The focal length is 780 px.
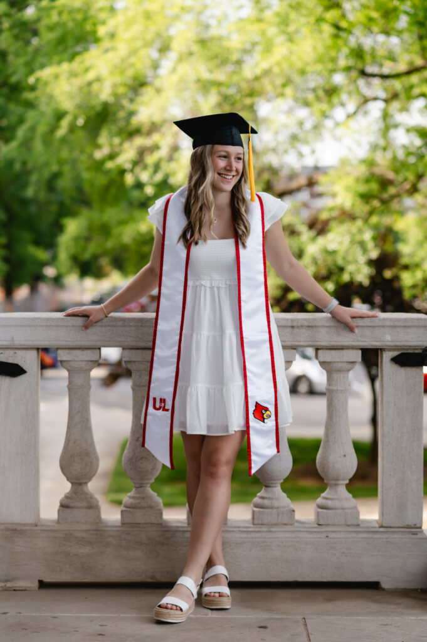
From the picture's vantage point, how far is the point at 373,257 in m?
10.8

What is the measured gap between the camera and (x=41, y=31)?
14.8 m

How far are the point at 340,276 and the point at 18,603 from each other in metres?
7.77

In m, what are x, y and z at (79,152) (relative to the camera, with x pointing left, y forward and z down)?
(2.53, 14.77, -3.18)

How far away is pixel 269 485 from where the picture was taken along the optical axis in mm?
3621

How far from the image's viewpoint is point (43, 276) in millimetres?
37406

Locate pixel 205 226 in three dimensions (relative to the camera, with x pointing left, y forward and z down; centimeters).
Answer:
(3, 322, -39)

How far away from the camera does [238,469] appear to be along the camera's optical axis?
44.9 feet

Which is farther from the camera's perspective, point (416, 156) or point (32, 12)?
point (32, 12)

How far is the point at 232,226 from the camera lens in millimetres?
3250

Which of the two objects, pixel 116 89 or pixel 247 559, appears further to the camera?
pixel 116 89

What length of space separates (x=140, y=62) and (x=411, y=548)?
397 inches

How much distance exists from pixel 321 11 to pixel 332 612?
812 centimetres

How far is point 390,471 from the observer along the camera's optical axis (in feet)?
11.8

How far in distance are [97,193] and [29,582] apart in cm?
1300

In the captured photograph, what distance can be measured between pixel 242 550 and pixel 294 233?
26.8 ft

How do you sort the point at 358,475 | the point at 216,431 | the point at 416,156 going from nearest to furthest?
the point at 216,431, the point at 416,156, the point at 358,475

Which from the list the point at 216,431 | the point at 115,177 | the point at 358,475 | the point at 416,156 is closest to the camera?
the point at 216,431

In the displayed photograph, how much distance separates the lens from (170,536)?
357 centimetres

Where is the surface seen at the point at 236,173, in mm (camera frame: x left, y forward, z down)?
(-96, 3250, -611)

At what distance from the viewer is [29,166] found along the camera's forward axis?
17.1 m

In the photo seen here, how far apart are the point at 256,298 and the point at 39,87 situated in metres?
12.2

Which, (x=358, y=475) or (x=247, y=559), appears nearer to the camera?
(x=247, y=559)
